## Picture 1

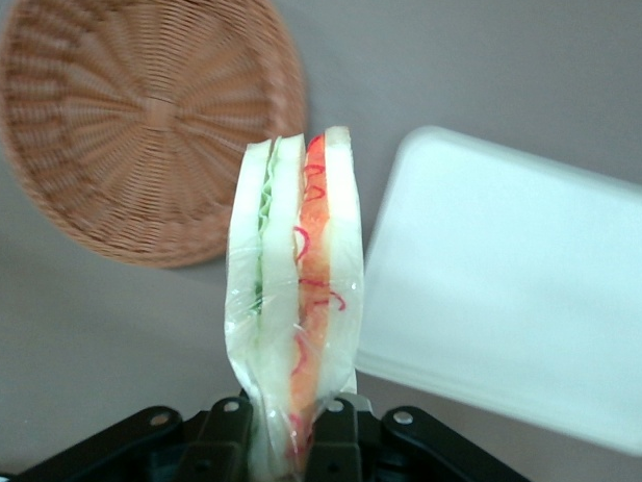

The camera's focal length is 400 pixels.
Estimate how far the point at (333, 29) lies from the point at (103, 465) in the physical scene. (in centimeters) 40.3
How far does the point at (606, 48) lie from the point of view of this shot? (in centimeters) 38.3
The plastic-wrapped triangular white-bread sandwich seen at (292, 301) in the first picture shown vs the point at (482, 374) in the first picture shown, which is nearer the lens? plastic-wrapped triangular white-bread sandwich seen at (292, 301) in the first picture shown
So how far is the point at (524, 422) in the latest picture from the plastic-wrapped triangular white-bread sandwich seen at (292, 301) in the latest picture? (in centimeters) 44.0
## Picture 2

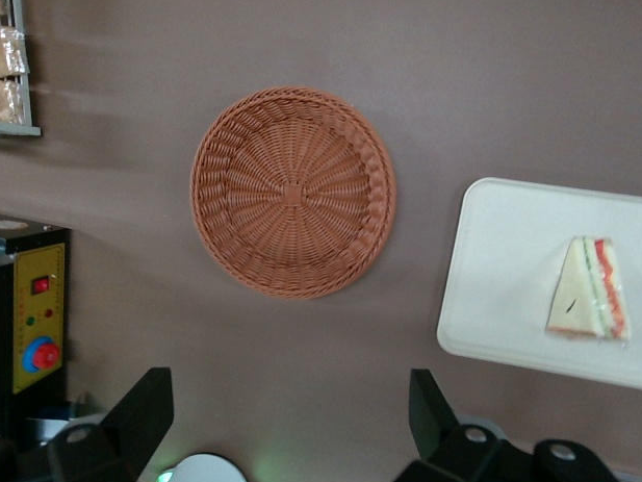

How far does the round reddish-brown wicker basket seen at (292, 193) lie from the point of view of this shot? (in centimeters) 59.9
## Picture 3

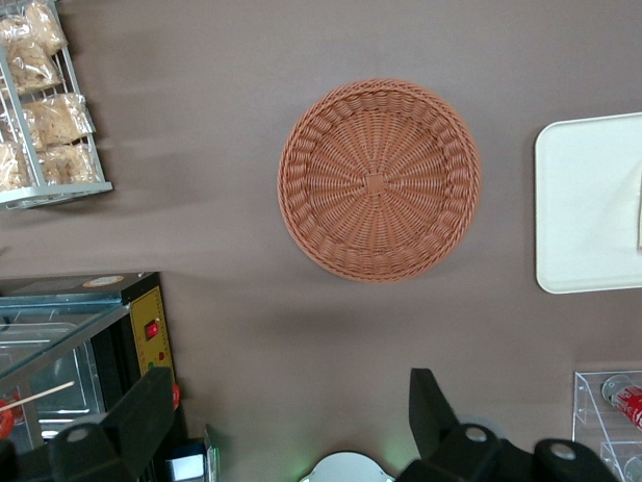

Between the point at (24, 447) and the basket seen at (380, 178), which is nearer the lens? point at (24, 447)
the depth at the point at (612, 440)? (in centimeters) 67.4
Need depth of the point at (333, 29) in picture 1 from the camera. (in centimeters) 39.5
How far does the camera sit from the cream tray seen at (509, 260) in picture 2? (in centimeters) 57.8
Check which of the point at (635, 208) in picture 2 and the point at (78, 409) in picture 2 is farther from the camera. point at (78, 409) in picture 2
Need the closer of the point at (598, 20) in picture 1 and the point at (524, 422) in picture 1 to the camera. point at (598, 20) in picture 1
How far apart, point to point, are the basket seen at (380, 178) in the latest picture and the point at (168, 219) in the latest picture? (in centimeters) 36.0
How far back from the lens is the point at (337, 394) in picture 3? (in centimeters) 71.6
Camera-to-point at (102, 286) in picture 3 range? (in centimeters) 62.1
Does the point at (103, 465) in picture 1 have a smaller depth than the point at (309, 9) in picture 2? Yes.
